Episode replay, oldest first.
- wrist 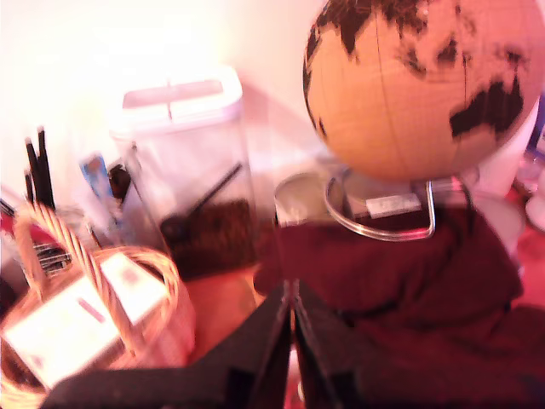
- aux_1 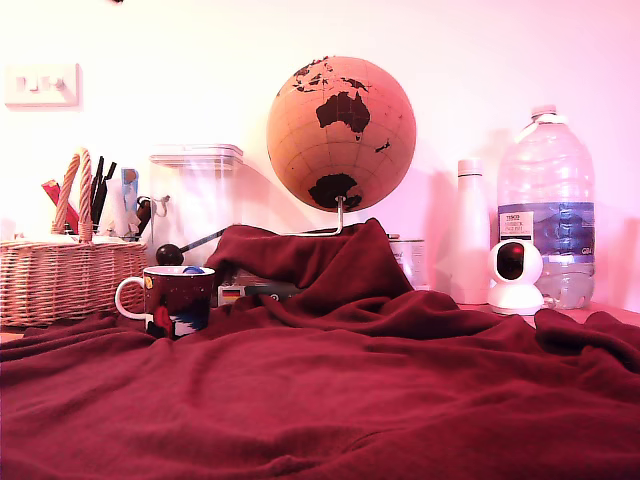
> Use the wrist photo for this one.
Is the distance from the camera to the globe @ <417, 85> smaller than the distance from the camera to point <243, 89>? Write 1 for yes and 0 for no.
1
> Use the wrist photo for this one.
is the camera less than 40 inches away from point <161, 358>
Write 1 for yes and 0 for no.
1
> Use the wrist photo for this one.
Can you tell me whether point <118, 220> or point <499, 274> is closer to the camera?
point <499, 274>
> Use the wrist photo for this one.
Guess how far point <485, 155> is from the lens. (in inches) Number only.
14.7
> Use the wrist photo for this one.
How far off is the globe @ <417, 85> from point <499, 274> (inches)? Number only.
9.9
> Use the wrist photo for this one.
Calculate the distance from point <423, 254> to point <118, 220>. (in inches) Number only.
15.6
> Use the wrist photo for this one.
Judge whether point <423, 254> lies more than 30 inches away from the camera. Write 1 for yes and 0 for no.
0
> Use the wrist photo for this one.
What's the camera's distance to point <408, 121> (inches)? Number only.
13.6
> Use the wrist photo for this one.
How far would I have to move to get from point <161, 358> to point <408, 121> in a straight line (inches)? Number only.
14.2
